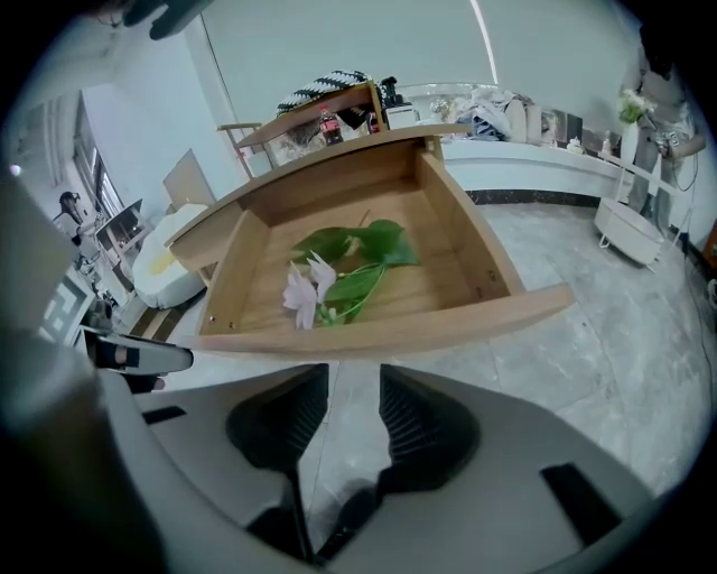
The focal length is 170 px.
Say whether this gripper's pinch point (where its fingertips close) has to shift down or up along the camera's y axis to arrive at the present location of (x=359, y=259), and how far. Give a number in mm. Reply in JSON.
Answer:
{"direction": "up", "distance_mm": 85}

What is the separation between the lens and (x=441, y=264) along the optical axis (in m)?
0.193

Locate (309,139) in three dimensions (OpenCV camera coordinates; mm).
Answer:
(-268, -828, 781)

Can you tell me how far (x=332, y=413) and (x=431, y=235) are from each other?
438mm

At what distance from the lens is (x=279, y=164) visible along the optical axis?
127.7 cm

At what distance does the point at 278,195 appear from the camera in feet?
1.028

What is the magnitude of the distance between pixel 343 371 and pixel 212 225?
500mm

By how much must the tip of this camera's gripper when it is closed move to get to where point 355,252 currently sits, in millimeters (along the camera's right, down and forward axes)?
(6, -94, 114)

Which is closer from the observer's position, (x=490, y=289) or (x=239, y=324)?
(x=490, y=289)

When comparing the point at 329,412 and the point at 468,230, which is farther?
the point at 329,412

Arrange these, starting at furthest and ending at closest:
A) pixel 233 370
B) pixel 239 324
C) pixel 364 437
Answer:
pixel 233 370
pixel 364 437
pixel 239 324

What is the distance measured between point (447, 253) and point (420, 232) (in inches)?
1.98

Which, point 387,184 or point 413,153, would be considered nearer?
point 413,153

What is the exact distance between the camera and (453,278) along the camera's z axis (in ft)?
0.593

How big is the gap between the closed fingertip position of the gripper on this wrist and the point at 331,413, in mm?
366

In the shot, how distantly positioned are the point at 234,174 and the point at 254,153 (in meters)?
0.282

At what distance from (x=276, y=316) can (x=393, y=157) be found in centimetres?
33.2

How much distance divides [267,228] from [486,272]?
0.379m

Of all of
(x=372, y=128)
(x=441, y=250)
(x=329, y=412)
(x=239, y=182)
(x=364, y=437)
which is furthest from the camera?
(x=239, y=182)

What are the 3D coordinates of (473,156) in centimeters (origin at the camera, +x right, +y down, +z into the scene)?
(65.2, -71.3, 70.3)

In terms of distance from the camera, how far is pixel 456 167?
77.6cm

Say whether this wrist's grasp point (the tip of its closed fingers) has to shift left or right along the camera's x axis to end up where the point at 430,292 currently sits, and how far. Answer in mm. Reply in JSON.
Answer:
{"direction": "right", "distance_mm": 90}

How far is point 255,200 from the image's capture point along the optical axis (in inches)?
12.07

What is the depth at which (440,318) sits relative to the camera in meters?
0.102

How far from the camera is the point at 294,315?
0.703 ft

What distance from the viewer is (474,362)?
35.0cm

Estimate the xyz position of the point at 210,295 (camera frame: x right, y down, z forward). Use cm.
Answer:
(-20.7, 1.6, 19.7)
